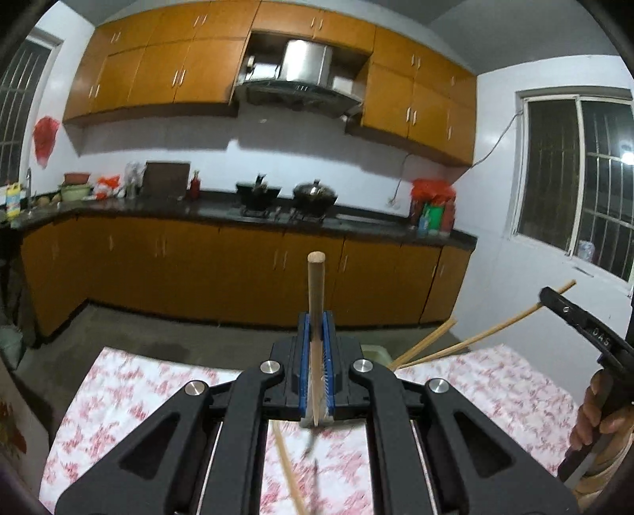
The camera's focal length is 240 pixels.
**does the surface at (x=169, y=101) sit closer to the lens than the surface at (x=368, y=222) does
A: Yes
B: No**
A

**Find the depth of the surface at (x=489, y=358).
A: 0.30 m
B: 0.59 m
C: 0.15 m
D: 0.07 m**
B

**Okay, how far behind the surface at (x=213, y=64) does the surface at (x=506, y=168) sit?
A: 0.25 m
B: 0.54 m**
A

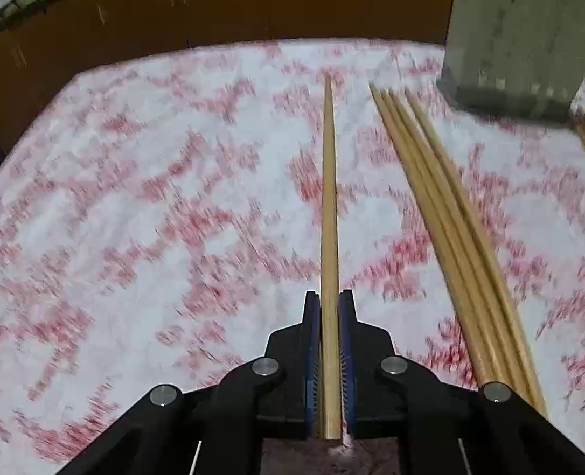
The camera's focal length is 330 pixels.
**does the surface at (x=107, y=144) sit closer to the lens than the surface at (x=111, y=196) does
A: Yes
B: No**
B

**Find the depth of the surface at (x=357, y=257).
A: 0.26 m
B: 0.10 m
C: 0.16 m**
C

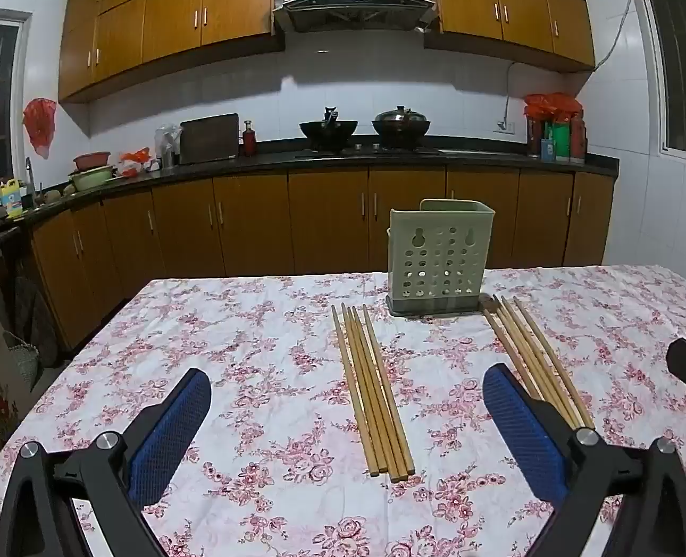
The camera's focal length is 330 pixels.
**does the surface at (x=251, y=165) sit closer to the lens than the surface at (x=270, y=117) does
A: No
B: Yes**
B

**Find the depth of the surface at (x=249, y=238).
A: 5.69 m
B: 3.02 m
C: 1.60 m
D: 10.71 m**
C

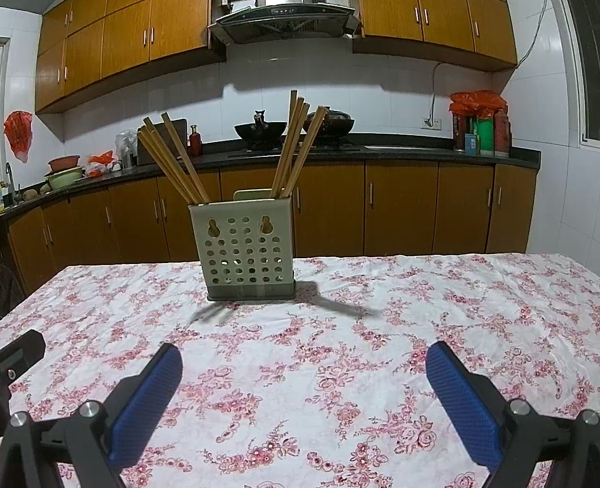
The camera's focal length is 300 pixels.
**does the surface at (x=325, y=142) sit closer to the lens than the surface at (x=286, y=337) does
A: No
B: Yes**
A

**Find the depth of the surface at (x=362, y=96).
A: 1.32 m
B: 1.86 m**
B

